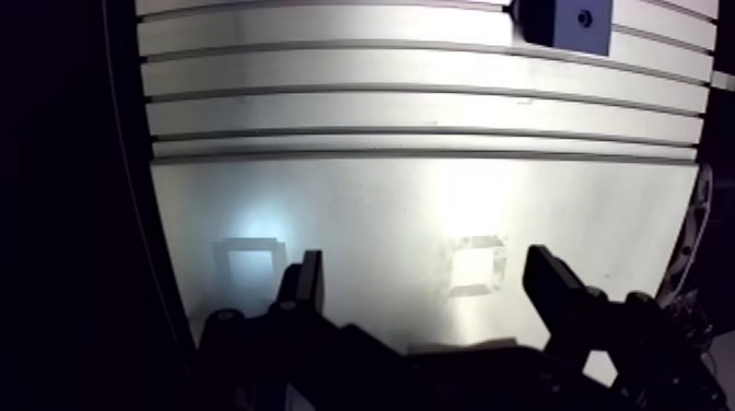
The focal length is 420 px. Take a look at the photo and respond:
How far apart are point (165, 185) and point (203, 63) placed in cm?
15.7

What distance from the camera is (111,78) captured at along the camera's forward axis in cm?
43.4

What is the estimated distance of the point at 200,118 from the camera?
46.6cm

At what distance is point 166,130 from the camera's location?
470 mm

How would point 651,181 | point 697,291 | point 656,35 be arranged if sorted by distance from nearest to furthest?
point 656,35 → point 651,181 → point 697,291

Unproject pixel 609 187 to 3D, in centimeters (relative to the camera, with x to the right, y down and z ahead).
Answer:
(35.9, -3.1, 50.5)

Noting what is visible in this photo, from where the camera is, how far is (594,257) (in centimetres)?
55.6

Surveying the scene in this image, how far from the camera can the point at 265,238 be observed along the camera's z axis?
0.523 meters

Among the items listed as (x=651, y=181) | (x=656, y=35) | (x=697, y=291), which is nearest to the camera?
(x=656, y=35)

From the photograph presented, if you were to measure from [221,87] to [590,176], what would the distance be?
480mm

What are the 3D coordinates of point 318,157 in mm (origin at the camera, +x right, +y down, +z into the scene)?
(-38, -59, 480)

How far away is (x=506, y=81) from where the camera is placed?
45.4 centimetres

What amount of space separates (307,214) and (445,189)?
17.0 cm

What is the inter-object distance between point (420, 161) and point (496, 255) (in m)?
0.177

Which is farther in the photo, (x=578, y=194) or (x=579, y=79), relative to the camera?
(x=578, y=194)

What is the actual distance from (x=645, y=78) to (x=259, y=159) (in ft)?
1.705

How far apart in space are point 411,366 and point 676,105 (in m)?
0.618

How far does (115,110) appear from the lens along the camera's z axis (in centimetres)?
45.3

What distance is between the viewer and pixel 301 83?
0.452 meters

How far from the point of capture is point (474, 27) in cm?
42.7

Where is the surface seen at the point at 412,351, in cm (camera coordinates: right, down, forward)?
(9.4, 21.7, 61.5)

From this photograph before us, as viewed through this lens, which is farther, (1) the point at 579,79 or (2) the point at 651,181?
(2) the point at 651,181
